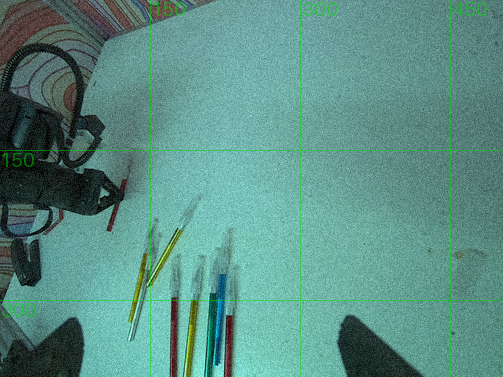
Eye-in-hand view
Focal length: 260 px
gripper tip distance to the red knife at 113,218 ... 0.448 m
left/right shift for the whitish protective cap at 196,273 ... left: 0.025 m
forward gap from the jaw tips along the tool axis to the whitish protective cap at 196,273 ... 0.206 m
